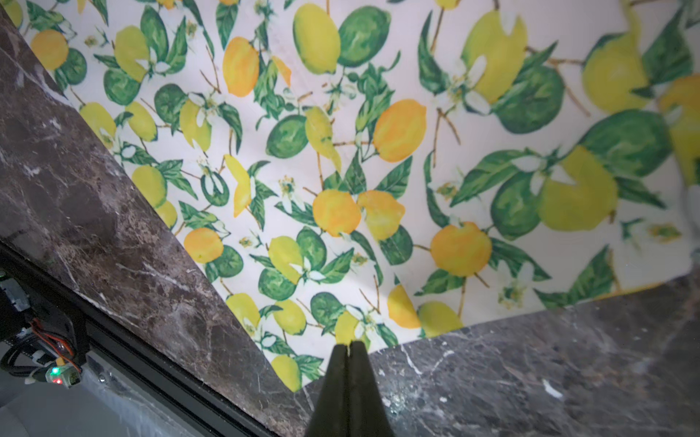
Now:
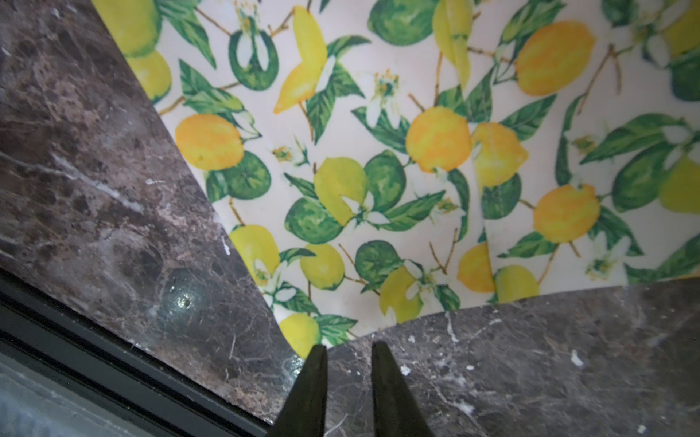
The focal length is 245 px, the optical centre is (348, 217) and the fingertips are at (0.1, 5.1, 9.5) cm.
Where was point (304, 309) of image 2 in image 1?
[284, 352]
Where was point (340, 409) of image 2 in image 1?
out of view
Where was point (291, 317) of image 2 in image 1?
[276, 358]
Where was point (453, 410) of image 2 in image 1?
out of view
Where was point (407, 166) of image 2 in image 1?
[321, 235]
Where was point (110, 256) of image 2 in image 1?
[179, 321]
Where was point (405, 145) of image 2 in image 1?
[315, 221]
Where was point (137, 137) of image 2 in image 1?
[177, 245]
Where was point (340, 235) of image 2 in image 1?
[296, 291]
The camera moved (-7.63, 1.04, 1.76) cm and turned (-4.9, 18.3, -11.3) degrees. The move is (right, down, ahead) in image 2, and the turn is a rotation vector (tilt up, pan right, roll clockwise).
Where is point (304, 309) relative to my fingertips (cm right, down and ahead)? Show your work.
In image 1: (284, 352)
Lens distortion: small
Without the rotation = (284, 352) rotated by (4.9, -18.3, 11.3) degrees = (167, 321)
Parallax in x = 167 − 304 = -137 px
Pixels from centre = 167 − 348 = -181 px
Depth = (focal length × move right − pixels from centre × move ahead) ÷ parallax = (245 × (-7.63) − (-181) × 1.76) ÷ (-137) = (-1869.35 − (-318.56)) ÷ (-137) = -1550.79 ÷ (-137) = 11.3 cm
Right of the camera ≈ -2.0 cm
Down from the camera ≈ 4.0 cm
Offset = (right, down, depth) − fingertips = (-2.0, 4.0, 11.3) − (0.1, 5.1, 9.5) = (-2.1, -1.1, 1.8) cm
Between the fingers? no
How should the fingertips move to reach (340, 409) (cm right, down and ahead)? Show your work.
In image 1: out of view, so can't triangulate
Estimated depth ≈ 14.5 cm
Right of the camera ≈ -0.5 cm
Down from the camera ≈ 10.6 cm
Offset = (right, down, depth) − fingertips = (-0.5, 10.6, 14.5) − (0.1, 5.1, 9.5) = (-0.6, 5.5, 5.0) cm
Between the fingers? no
